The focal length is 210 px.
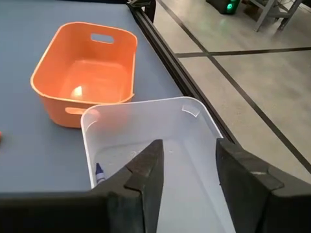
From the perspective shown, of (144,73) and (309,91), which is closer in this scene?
(144,73)

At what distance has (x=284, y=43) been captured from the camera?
2.747m

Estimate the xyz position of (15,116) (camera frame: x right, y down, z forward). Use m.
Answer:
(-0.161, 0.000, 0.252)

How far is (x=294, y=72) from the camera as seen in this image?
88.07 inches

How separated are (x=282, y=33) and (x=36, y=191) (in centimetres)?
364.4

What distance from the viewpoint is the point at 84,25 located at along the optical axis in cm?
30.6

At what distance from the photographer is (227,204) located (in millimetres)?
87

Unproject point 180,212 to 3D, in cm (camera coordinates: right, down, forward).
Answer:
(2.6, 9.6, 21.1)

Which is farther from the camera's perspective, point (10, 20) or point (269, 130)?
point (269, 130)

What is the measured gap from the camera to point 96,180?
0.206 metres

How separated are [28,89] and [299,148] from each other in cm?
174.1

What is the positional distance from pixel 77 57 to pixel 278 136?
1608 mm

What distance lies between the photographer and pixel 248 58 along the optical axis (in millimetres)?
2256

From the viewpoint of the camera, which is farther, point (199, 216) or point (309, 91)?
point (309, 91)

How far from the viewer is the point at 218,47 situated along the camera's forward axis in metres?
2.299

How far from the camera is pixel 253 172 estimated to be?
0.066 m

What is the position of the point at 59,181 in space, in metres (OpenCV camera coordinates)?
(-0.094, 0.064, 0.212)

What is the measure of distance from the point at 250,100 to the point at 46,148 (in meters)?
1.805

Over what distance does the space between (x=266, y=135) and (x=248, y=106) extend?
298 mm

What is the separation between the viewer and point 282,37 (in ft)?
9.370

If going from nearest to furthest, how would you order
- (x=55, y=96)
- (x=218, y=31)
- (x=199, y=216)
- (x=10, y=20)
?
1. (x=199, y=216)
2. (x=55, y=96)
3. (x=10, y=20)
4. (x=218, y=31)

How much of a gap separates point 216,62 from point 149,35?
180.6 cm

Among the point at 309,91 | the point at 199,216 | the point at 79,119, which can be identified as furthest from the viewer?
the point at 309,91
